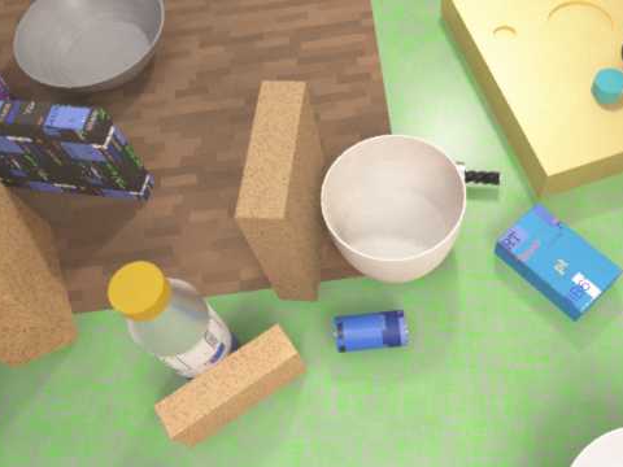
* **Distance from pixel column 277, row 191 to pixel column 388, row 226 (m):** 0.15 m
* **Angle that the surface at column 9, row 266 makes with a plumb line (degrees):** 0 degrees
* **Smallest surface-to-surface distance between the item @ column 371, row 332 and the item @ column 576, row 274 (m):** 0.09 m
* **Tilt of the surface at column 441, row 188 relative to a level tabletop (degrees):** 79 degrees
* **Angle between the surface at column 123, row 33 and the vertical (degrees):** 90 degrees
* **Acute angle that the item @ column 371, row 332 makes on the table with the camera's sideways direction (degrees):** 3 degrees
